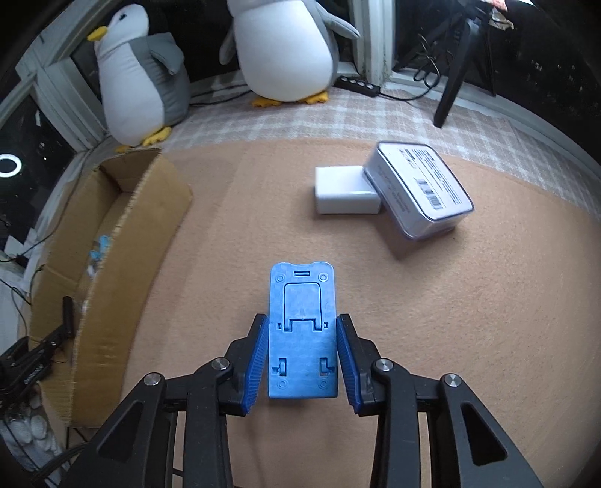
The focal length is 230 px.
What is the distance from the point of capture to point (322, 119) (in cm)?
23.3

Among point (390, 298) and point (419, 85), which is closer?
point (390, 298)

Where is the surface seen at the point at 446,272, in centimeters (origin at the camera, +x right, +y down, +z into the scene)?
(10.5, 0.9, 14.5)

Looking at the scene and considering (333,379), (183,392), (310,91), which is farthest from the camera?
(310,91)

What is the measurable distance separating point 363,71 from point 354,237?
0.927 feet

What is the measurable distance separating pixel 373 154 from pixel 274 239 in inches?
3.79

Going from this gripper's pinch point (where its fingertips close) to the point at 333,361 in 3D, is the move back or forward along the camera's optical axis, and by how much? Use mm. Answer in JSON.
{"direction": "back", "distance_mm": 20}

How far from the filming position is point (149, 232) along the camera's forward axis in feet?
0.516

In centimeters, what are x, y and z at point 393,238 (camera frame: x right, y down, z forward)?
(6.8, -1.6, 16.2)

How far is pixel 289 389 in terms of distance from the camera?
10.4 cm

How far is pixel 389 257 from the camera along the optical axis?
0.157m

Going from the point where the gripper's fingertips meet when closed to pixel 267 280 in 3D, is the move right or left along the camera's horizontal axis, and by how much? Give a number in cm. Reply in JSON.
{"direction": "left", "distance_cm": 2.5}

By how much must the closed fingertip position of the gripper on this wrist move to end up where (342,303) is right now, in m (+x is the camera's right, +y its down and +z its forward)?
(0.026, -0.008, 0.021)

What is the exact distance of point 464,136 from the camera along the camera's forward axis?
0.199 meters

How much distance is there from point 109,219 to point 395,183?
0.321 metres

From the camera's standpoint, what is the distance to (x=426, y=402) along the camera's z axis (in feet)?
0.201

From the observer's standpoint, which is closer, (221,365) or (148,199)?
(221,365)

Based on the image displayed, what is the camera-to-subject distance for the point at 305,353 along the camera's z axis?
11.2cm

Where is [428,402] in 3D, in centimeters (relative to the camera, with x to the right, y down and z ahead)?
(4.4, 5.0, 6.1)

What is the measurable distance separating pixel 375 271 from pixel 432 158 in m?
0.102

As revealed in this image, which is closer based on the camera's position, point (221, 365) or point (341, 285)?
point (221, 365)

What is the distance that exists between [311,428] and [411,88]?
41.2 cm

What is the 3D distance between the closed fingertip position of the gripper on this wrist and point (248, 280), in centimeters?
5.9

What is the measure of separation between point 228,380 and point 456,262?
0.166 meters

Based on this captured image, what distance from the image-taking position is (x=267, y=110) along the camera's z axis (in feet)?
0.858

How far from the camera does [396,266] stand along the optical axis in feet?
0.503

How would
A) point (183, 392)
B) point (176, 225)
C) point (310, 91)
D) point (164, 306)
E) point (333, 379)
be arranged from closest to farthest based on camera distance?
1. point (183, 392)
2. point (333, 379)
3. point (164, 306)
4. point (176, 225)
5. point (310, 91)
